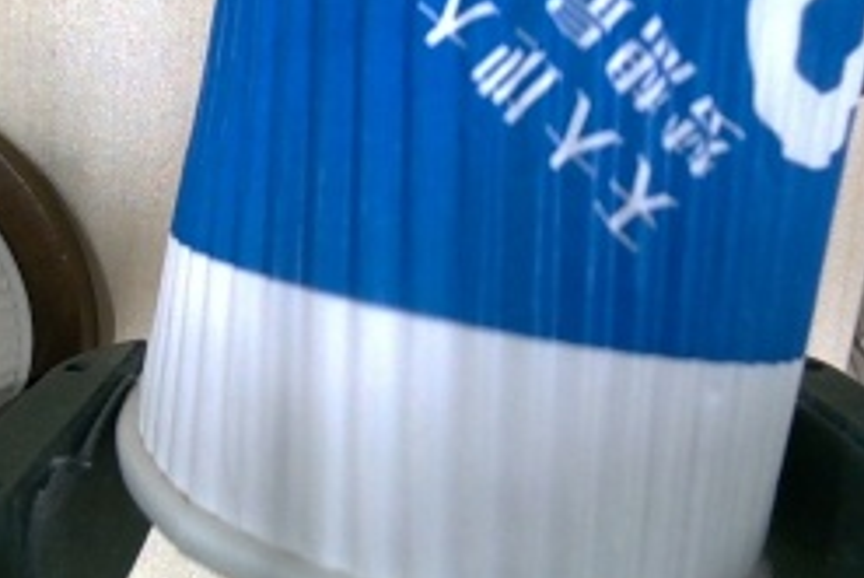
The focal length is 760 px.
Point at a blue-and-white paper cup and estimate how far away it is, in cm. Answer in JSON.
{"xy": [456, 425], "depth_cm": 4.9}
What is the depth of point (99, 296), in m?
0.173
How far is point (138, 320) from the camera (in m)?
0.174
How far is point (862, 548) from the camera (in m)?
0.064
